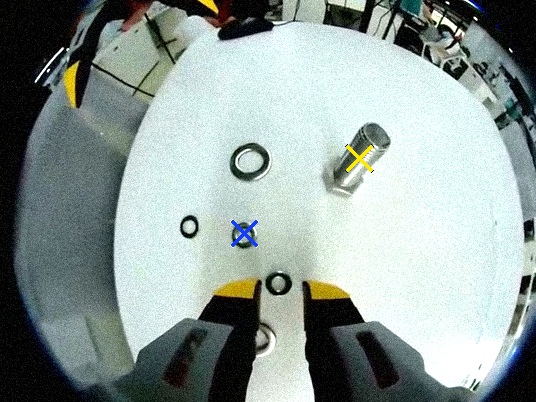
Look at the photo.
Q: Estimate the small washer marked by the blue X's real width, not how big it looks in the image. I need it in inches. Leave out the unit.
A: 0.8
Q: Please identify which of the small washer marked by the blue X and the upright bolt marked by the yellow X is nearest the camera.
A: upright bolt
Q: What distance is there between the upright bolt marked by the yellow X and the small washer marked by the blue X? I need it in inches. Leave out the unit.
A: 3.7
